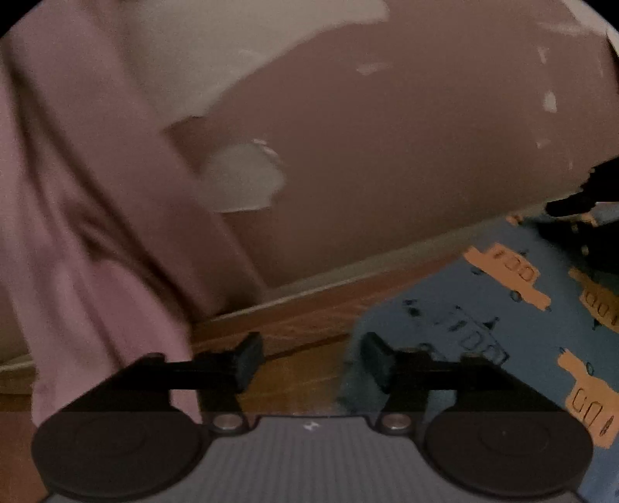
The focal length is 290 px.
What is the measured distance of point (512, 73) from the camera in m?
0.190

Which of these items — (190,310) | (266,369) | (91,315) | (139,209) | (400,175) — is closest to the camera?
(91,315)

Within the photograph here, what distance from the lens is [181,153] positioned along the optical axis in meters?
0.209

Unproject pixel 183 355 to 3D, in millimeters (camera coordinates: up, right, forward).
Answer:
(-56, -83, 163)

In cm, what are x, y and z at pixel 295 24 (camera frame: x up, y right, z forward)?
(19.1, -1.4, 16.3)

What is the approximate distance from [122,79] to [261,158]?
5.28 inches

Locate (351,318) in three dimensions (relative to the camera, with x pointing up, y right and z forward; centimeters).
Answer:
(-3.7, 2.8, 20.6)

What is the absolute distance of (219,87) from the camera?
0.606 feet

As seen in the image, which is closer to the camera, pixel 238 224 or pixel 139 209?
pixel 139 209

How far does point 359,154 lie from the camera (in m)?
0.234

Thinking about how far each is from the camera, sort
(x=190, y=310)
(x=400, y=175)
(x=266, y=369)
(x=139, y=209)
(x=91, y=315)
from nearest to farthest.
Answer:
(x=91, y=315), (x=139, y=209), (x=266, y=369), (x=190, y=310), (x=400, y=175)

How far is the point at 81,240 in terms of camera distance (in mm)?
124

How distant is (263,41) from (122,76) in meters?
0.113

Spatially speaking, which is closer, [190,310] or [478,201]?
[190,310]

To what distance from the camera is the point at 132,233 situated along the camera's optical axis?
0.166 m

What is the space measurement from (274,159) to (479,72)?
22.0cm

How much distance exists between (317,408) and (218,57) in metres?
0.263

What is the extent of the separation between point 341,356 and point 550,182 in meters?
0.352

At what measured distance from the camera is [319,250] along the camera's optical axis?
278 millimetres

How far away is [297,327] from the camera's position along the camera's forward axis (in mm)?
211

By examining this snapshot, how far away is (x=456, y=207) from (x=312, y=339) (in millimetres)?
207

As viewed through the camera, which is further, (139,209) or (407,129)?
(407,129)

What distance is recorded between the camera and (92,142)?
0.122m
